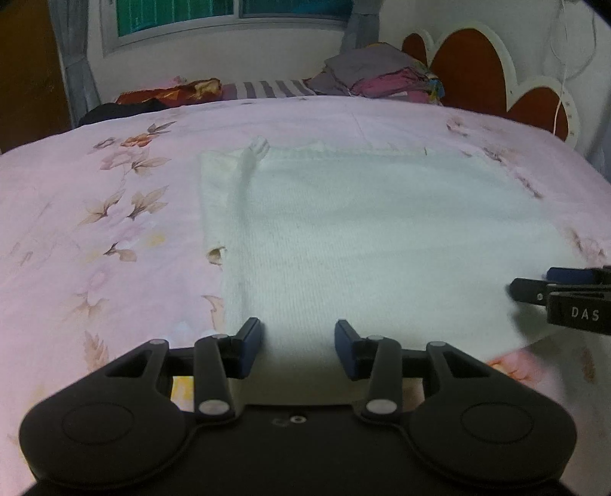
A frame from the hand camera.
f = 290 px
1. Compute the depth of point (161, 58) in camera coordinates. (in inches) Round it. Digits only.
49
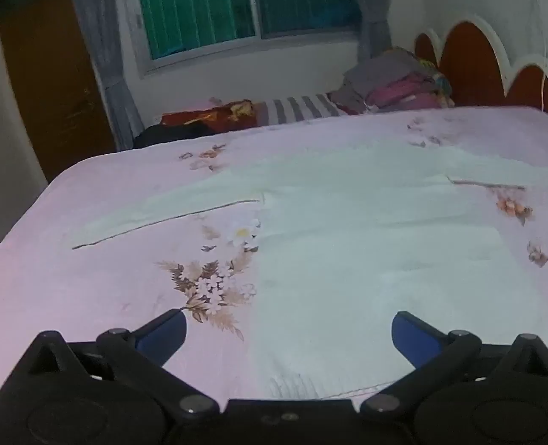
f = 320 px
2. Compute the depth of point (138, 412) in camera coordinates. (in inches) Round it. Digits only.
2
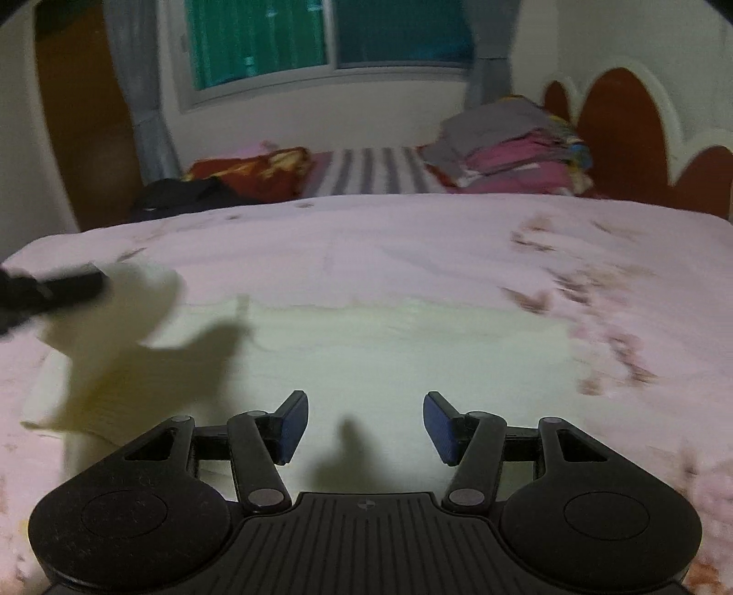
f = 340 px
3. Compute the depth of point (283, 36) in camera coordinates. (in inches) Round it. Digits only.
49
